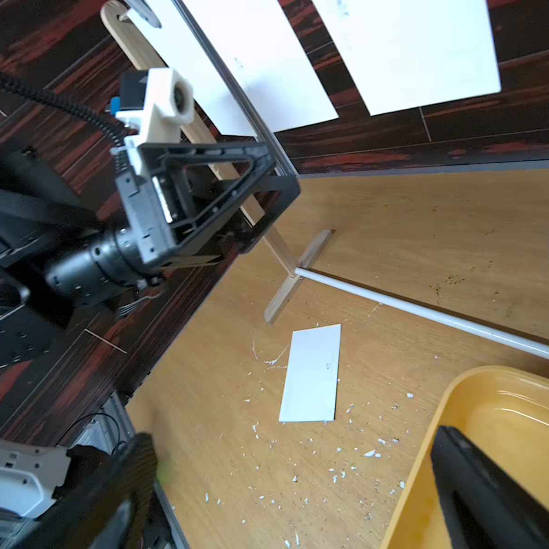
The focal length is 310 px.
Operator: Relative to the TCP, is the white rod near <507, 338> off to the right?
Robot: yes
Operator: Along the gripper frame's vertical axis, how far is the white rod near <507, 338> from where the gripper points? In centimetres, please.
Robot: down 13.5 cm
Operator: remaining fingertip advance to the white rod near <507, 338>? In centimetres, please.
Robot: 22.6 cm
